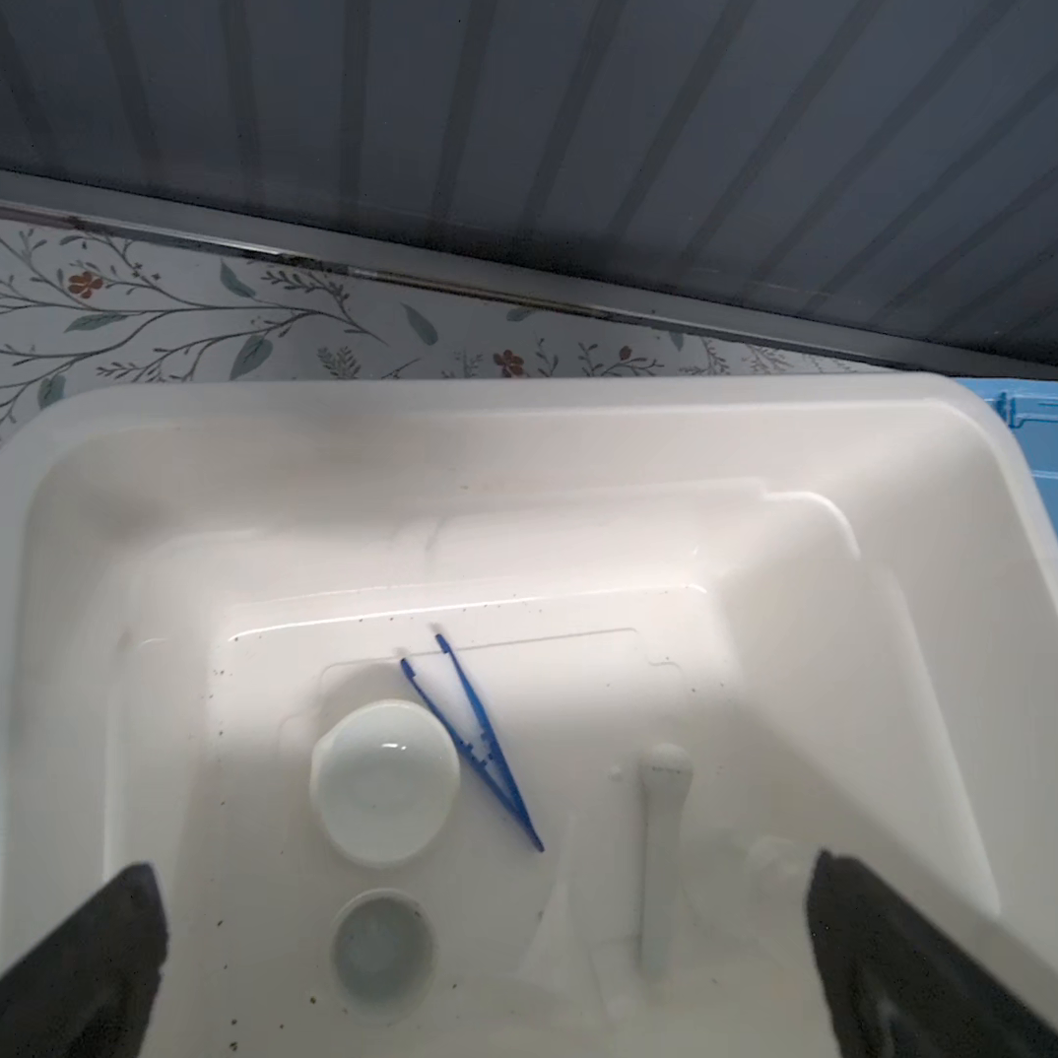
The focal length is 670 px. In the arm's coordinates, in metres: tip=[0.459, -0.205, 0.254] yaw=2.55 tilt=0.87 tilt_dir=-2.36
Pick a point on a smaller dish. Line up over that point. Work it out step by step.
Smaller dish: pixel (385, 767)
Spot straight below the gripper: (368, 839)
Offset right in the image ≈ 0.006 m
Offset up in the image ≈ 0.027 m
Image right, in the arm's axes = (cos(yaw), sin(yaw)) = (cos(2.55), sin(2.55)) = (-0.830, 0.558)
Image up, in the arm's axes = (-sin(yaw), cos(yaw)) = (-0.558, -0.830)
Move = offset right * image right + offset up * image up = 0.006 * (-0.830, 0.558) + 0.027 * (-0.558, -0.830) = (-0.020, -0.019) m
Target = tip + move = (0.459, -0.205) + (-0.020, -0.019) = (0.439, -0.224) m
Distance to move = sqrt((-0.020)^2 + (-0.019)^2) = 0.028 m
Lined up already (within 0.02 m)? 0.028 >= 0.02, so no
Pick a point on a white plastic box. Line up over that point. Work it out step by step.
White plastic box: pixel (754, 570)
Spot straight below the gripper: (368, 839)
Offset right in the image ≈ 0.193 m
Offset up in the image ≈ 0.119 m
Image right, in the arm's axes = (cos(yaw), sin(yaw)) = (cos(2.55), sin(2.55)) = (-0.830, 0.558)
Image up, in the arm's axes = (-sin(yaw), cos(yaw)) = (-0.558, -0.830)
Move = offset right * image right + offset up * image up = 0.193 * (-0.830, 0.558) + 0.119 * (-0.558, -0.830) = (-0.227, 0.009) m
Target = tip + move = (0.459, -0.205) + (-0.227, 0.009) = (0.232, -0.196) m
Distance to move = sqrt((-0.227)^2 + 0.009^2) = 0.227 m
Lined up already (within 0.02 m)? 0.227 >= 0.02, so no
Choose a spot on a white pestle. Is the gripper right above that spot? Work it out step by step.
White pestle: pixel (668, 762)
Spot straight below the gripper: (368, 839)
Offset right in the image ≈ 0.153 m
Offset up in the image ≈ 0.031 m
Image right, in the arm's axes = (cos(yaw), sin(yaw)) = (cos(2.55), sin(2.55)) = (-0.830, 0.558)
Image up, in the arm's axes = (-sin(yaw), cos(yaw)) = (-0.558, -0.830)
Move = offset right * image right + offset up * image up = 0.153 * (-0.830, 0.558) + 0.031 * (-0.558, -0.830) = (-0.144, 0.060) m
Target = tip + move = (0.459, -0.205) + (-0.144, 0.060) = (0.315, -0.145) m
Distance to move = sqrt((-0.144)^2 + 0.060^2) = 0.156 m
Lined up (within 0.02 m)? 0.156 >= 0.02, so no
